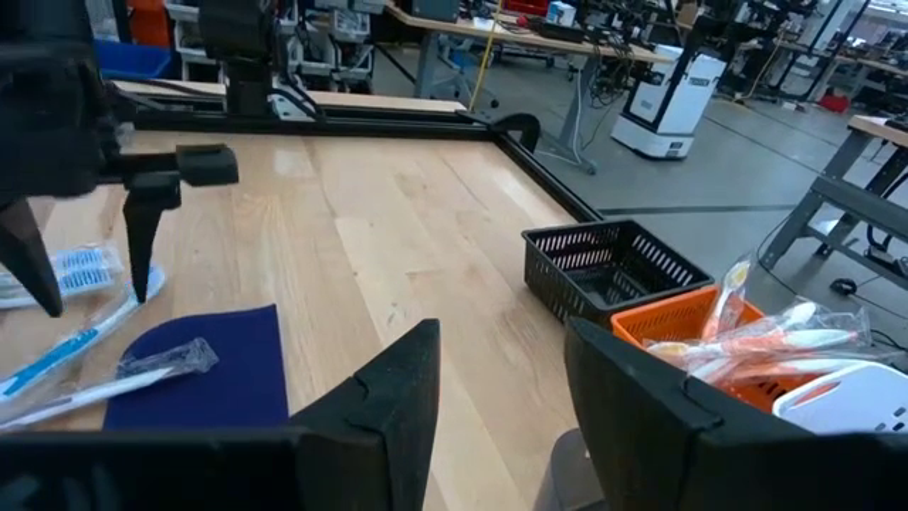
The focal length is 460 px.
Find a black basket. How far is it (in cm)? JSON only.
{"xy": [600, 267], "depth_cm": 49.7}
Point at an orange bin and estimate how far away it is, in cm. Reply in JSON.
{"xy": [670, 320], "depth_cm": 38.1}
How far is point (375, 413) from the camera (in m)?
0.062
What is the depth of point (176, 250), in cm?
38.5
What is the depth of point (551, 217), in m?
0.577
